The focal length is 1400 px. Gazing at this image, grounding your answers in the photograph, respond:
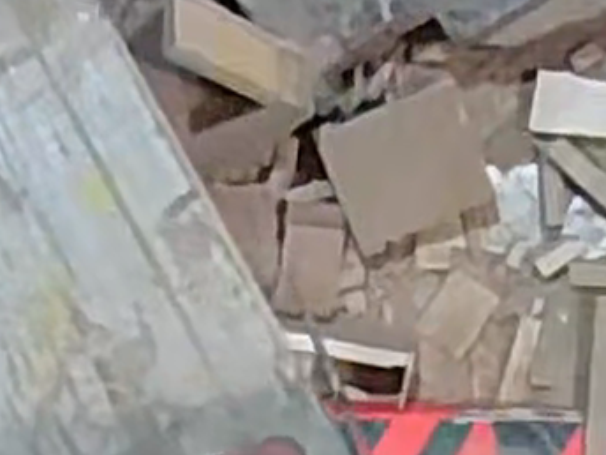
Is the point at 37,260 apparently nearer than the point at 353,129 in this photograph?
Yes

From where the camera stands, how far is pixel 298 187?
127.0 centimetres

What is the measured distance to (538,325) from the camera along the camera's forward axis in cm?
122.8

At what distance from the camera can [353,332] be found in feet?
4.045

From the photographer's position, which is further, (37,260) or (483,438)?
(483,438)

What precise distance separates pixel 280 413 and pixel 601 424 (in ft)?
2.296

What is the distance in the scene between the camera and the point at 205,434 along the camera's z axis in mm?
579

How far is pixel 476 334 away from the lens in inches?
48.53

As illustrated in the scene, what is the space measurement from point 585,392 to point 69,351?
2.352 ft

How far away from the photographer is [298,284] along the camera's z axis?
126.7cm

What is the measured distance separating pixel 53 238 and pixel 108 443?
0.290 ft

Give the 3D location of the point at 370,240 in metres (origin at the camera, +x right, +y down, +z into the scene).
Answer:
(0.060, 0.012, 1.240)

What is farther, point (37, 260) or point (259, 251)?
point (259, 251)

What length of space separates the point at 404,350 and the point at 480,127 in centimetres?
20.8

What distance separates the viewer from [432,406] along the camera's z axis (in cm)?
121.2

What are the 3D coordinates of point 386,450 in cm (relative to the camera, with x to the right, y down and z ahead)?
(7.1, 19.0, 118.5)

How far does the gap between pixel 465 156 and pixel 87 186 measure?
68.6 cm

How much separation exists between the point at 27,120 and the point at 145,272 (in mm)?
83

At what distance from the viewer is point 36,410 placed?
0.592 m

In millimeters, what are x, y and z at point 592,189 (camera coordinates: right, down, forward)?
(259, -34, 1233)

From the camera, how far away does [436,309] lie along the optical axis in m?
1.236
